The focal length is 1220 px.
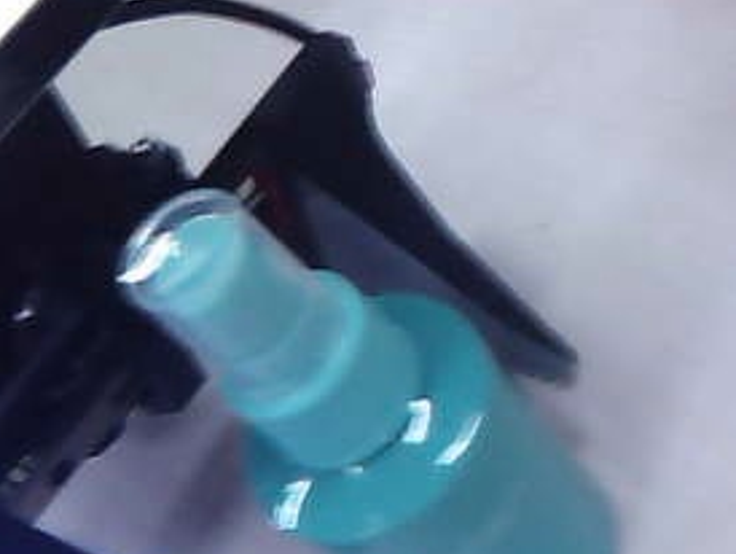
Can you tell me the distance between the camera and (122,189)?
252mm

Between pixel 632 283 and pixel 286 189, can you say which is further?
pixel 632 283

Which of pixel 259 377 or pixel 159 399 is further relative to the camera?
pixel 159 399

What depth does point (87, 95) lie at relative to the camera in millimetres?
425

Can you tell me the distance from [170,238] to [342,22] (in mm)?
211

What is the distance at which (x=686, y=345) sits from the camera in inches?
10.40

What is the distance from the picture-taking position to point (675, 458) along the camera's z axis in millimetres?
251

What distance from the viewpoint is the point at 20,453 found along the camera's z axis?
237mm

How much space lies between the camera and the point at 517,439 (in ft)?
0.697

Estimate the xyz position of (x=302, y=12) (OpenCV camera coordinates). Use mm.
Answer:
(-20, -82, 394)

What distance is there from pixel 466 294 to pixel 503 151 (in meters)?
0.089

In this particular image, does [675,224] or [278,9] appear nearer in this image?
[675,224]

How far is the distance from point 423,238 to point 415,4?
0.146m

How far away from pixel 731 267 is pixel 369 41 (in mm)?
146

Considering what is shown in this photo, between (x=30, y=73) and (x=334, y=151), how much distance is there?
0.084 m

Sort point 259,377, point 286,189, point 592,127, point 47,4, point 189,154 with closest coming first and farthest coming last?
1. point 47,4
2. point 259,377
3. point 286,189
4. point 592,127
5. point 189,154

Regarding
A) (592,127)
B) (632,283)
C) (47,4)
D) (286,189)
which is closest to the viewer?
(47,4)

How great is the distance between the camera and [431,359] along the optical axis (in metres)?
0.208

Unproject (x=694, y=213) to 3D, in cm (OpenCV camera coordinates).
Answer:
(7.6, -1.5, 28.2)

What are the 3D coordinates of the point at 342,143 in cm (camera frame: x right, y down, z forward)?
(-0.5, -2.6, 24.7)

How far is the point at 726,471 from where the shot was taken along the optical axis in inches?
9.60

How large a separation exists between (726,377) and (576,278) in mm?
48

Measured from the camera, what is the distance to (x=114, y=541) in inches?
12.35
